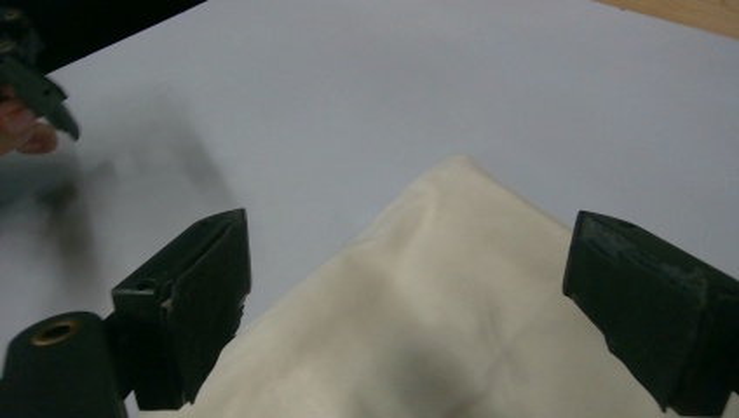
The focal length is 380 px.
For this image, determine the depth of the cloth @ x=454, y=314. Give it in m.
0.17 metres

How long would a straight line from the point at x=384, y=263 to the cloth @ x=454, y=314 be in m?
0.04 metres

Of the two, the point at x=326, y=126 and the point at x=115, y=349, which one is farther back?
The point at x=326, y=126

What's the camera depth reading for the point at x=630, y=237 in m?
0.08 metres

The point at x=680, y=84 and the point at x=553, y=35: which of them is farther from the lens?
The point at x=553, y=35

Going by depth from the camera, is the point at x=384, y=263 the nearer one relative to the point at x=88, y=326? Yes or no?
No

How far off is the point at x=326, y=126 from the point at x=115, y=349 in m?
0.22 metres

